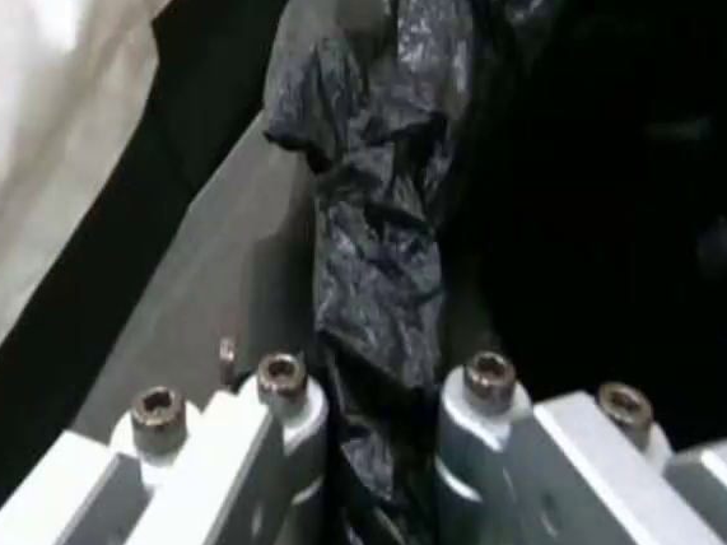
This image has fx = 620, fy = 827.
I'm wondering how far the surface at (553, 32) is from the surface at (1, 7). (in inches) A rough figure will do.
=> Around 10 inches
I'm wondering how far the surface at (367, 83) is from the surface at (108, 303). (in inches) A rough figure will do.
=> Around 14 inches
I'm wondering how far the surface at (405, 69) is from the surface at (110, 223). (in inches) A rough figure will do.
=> Around 14 inches
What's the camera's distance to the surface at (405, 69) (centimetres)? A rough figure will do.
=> Around 13 centimetres
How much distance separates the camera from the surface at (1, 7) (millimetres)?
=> Around 270 millimetres
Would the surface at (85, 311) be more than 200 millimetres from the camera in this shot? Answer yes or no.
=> Yes
